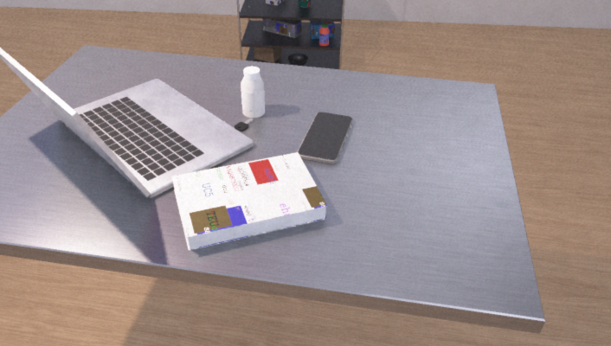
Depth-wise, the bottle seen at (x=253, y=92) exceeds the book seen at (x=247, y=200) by 19.8 cm.
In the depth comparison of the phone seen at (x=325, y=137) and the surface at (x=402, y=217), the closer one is the surface at (x=402, y=217).
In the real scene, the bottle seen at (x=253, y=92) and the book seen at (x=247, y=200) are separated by 27.7 cm, point to point.
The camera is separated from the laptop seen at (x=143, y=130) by 99.7 cm.
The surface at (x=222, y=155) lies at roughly 94.1 cm from the camera.
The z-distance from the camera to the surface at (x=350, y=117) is 105.0 cm.
